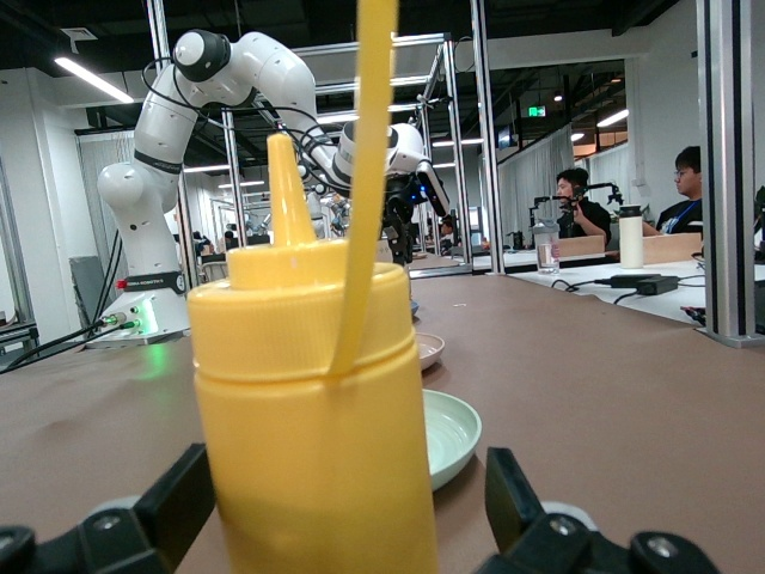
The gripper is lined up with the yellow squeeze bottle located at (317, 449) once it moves 0.6 cm to the left and 2.8 cm up.
